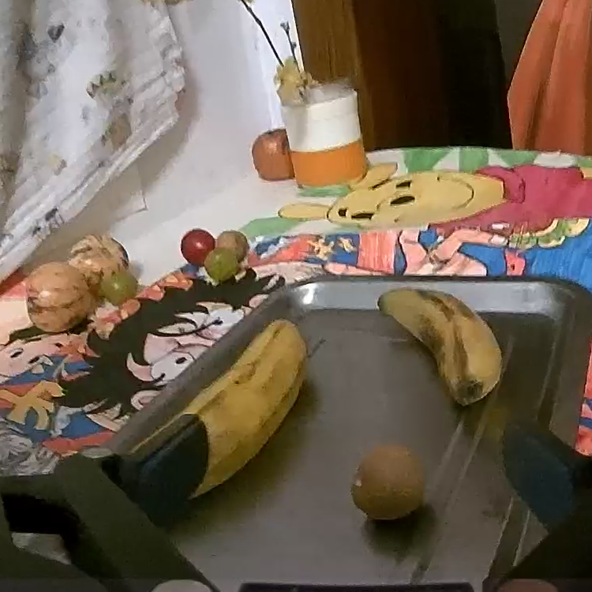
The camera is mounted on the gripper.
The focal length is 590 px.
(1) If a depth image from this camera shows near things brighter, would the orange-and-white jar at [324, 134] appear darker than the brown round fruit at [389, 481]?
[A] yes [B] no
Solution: [A] yes
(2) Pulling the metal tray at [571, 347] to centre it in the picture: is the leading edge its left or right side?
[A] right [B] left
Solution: [B] left
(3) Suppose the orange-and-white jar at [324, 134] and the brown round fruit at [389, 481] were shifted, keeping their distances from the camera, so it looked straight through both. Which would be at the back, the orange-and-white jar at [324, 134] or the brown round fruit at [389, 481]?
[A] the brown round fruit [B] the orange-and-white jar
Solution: [B] the orange-and-white jar
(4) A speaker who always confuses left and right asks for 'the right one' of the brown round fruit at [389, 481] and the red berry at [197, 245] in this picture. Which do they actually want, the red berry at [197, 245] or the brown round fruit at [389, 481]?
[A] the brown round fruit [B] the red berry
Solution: [B] the red berry
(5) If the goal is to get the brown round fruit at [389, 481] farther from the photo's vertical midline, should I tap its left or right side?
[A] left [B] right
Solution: [A] left
